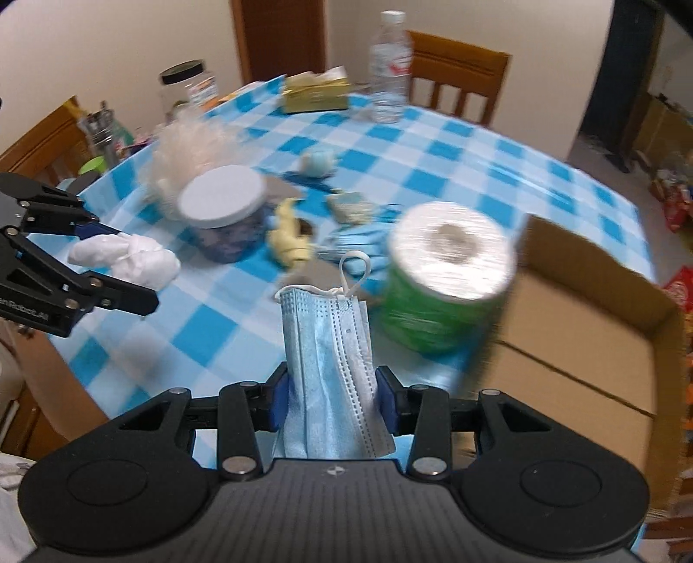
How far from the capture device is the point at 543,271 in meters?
0.325

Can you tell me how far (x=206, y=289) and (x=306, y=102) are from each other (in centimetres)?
44.8

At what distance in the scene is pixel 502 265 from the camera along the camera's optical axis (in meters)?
0.227

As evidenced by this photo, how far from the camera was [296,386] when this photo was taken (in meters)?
0.121

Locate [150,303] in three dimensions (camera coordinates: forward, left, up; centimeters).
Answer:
(16.8, 11.0, -0.3)

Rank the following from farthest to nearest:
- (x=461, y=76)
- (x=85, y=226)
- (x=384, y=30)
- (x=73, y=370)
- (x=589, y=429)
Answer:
(x=461, y=76) > (x=384, y=30) > (x=73, y=370) > (x=589, y=429) > (x=85, y=226)

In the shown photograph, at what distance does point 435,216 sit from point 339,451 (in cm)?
20.6

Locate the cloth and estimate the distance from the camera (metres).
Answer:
(360, 242), 0.332 metres

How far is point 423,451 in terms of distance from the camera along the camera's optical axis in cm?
6.1

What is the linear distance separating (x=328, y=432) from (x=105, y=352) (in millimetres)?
314

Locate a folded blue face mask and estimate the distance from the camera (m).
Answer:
[329, 368], 0.127 m

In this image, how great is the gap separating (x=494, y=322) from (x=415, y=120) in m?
0.495

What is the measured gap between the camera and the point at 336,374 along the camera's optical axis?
126 millimetres

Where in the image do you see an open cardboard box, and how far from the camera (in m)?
(598, 329), 0.282 m

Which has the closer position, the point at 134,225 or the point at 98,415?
the point at 98,415

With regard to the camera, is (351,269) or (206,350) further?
(351,269)

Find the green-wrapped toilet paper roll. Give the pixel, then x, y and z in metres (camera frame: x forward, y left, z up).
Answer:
(442,281), at (0.220, -0.075, 0.012)

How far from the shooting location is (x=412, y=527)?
4.1cm

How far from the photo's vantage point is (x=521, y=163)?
1.589 feet

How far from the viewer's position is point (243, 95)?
59.6 cm

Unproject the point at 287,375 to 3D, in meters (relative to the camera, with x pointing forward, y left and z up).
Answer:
(0.122, 0.019, -0.030)
